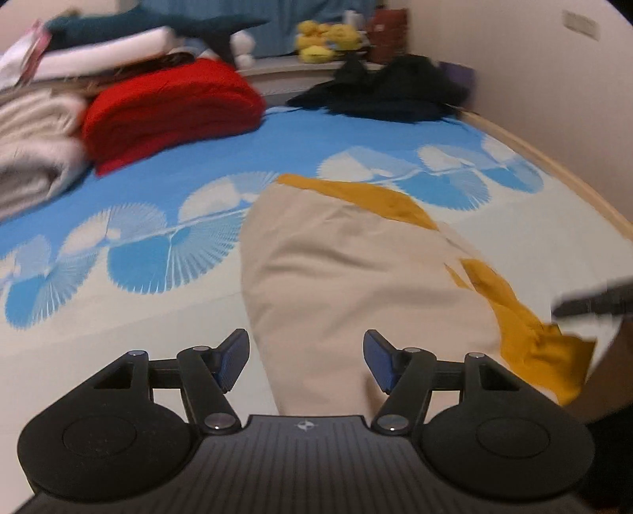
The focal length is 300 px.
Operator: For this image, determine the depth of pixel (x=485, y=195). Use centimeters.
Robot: 56.1 cm
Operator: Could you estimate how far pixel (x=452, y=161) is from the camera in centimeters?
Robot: 68.1 cm
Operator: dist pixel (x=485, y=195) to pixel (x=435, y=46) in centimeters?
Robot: 129.3 cm
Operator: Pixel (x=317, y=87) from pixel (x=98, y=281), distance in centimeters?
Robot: 112.4 cm
